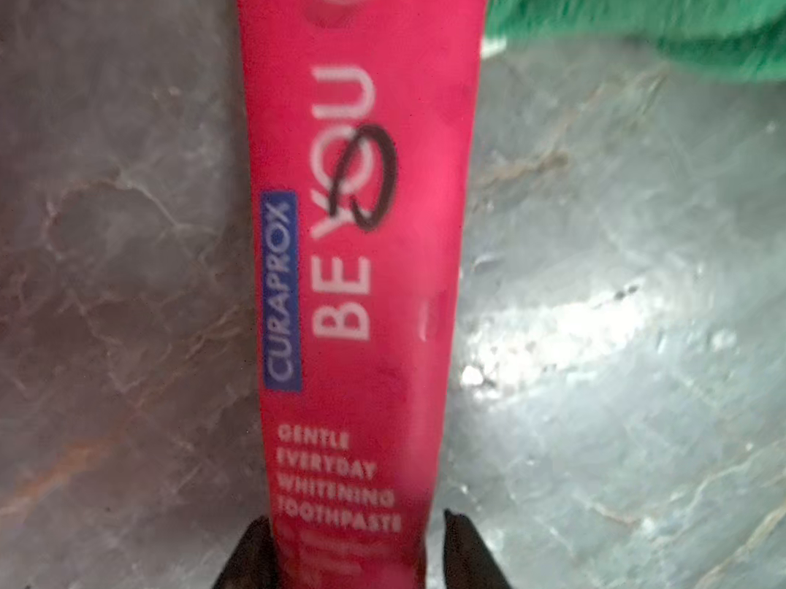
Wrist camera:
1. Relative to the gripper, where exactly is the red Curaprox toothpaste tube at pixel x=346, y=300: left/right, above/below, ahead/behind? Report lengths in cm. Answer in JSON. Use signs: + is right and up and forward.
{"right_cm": -0.2, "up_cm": 4.7, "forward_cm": 0.6}
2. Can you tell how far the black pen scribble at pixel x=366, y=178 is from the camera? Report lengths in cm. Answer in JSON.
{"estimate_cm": 7.6}
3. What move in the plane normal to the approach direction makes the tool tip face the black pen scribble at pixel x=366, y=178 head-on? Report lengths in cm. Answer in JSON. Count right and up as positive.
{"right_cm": 0.1, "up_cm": 6.4}
